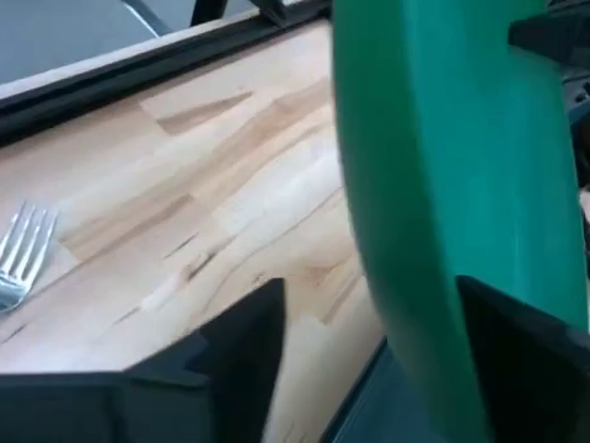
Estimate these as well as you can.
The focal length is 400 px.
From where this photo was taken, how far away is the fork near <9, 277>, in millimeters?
247 millimeters

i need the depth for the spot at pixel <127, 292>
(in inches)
11 inches

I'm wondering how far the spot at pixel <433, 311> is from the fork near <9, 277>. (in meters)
0.25 meters

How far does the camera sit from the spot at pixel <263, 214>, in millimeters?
339 millimeters

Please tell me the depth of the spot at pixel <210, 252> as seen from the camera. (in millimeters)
305 millimeters

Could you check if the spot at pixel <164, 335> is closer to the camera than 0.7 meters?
yes

